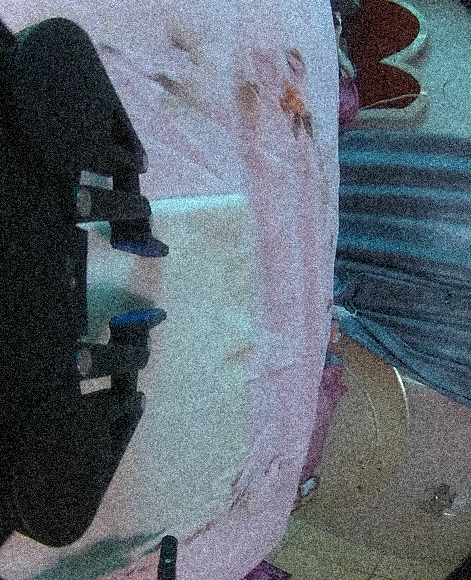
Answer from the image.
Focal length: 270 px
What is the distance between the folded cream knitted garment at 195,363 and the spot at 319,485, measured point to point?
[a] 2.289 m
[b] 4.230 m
a
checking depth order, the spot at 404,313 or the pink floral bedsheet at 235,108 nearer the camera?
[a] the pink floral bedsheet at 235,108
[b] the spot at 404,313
a
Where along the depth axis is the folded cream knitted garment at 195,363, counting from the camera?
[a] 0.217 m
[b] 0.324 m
a
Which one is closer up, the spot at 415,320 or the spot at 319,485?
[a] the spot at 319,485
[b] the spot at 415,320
b
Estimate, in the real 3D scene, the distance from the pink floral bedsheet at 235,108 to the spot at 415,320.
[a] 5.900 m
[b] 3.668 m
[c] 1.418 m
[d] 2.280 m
c
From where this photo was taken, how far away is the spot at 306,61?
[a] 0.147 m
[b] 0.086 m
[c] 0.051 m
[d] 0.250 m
d
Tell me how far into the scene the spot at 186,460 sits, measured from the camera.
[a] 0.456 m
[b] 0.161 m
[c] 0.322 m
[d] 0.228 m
d
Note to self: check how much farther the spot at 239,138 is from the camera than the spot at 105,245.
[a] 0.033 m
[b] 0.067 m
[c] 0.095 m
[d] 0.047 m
b
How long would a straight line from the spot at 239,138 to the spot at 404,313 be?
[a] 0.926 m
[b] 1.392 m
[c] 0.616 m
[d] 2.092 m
b
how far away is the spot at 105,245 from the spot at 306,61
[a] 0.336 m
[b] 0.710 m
a
